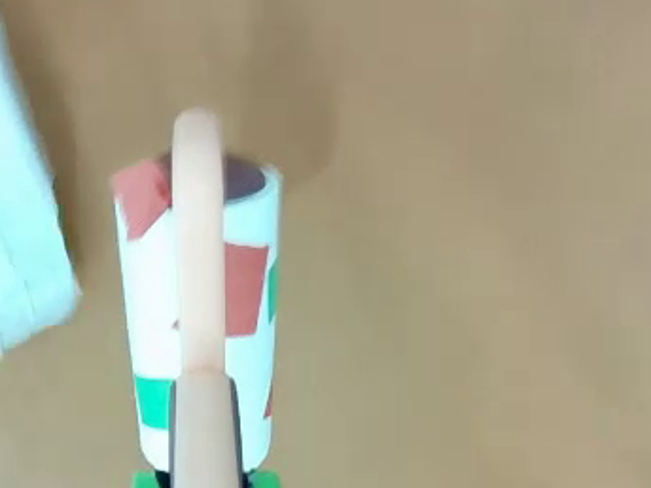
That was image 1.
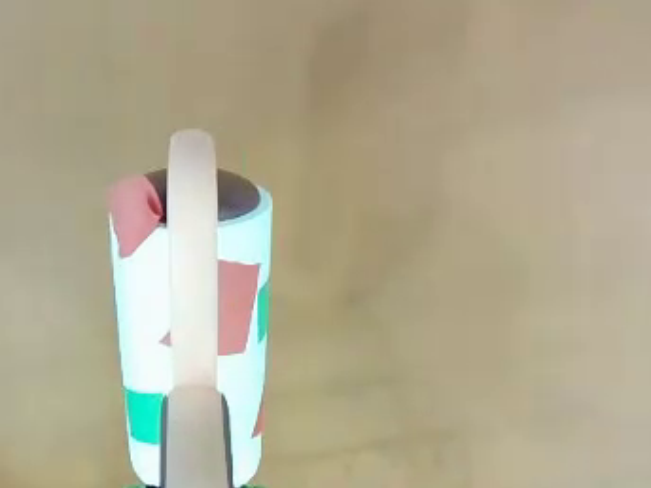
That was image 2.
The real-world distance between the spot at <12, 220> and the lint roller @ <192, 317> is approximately 198 mm.
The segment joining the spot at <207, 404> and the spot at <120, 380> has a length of 210 mm.
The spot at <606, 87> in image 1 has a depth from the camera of 354 mm.
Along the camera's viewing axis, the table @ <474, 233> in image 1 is 378 mm out.
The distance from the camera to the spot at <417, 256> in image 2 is 314 mm.
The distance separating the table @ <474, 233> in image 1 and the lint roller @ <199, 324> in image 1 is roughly 244 mm.
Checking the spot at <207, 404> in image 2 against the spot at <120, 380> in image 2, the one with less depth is the spot at <207, 404> in image 2.
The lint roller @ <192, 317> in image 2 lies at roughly 158 mm from the camera.
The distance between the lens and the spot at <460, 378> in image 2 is 334 mm.
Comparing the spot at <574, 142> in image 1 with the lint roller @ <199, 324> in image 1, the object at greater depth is the spot at <574, 142> in image 1.
